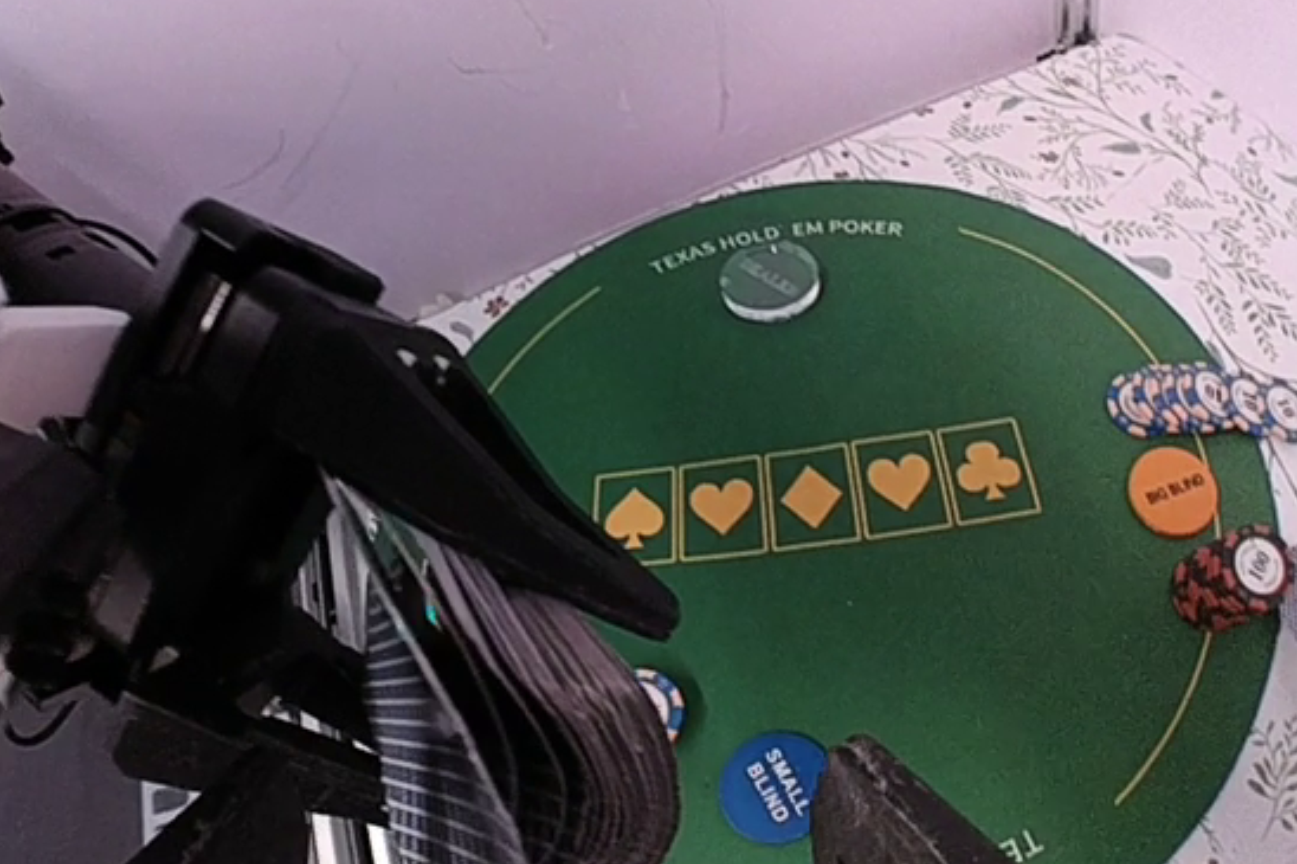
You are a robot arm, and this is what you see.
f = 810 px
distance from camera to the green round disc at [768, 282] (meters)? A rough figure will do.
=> 0.47 m
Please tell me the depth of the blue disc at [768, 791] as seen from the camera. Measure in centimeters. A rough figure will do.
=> 29 cm
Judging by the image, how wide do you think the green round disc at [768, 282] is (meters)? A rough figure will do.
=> 0.06 m
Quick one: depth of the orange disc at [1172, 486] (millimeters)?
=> 305 mm
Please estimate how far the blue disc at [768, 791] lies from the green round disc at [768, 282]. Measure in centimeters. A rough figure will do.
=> 29 cm
